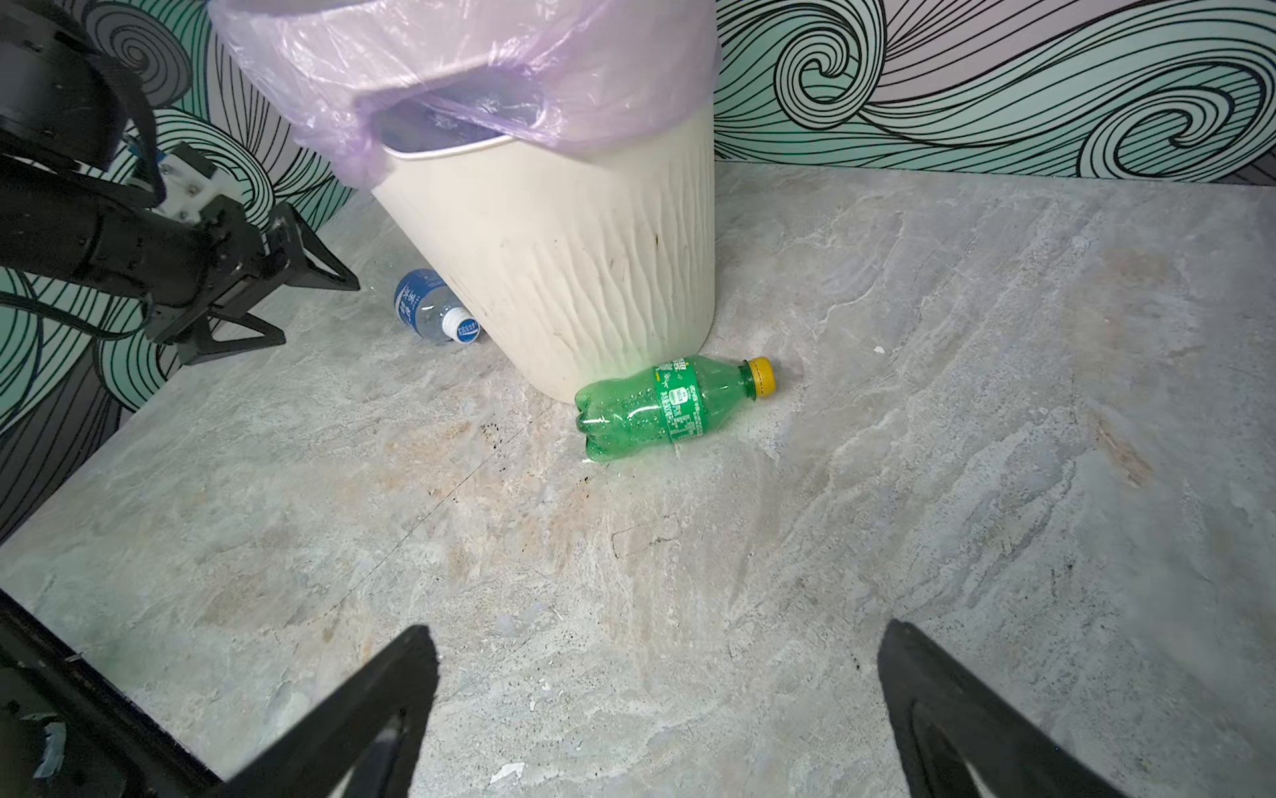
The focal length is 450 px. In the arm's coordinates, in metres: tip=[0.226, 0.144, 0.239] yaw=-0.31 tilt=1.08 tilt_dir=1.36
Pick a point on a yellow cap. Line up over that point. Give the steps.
Yellow cap: pixel (762, 378)
Going straight down, the gripper lands at: (714, 699)
Error right in the image ≈ 0.057 m
Error up in the image ≈ 0.198 m
Image right, in the arm's axes = (cos(yaw), sin(yaw)) = (cos(-0.31), sin(-0.31)) = (0.952, -0.305)
Image up, in the arm's axes = (-sin(yaw), cos(yaw)) = (0.305, 0.952)
Move = error right × image right + error up × image up = 0.057 × (0.952, -0.305) + 0.198 × (0.305, 0.952) = (0.115, 0.171) m
New position = tip + move = (0.226, 0.144) + (0.115, 0.171) = (0.341, 0.315) m
Length of the move = √(0.115² + 0.171²) = 0.206 m
Lined up already (within 0.02 m)? 0.206 ≥ 0.02, so no
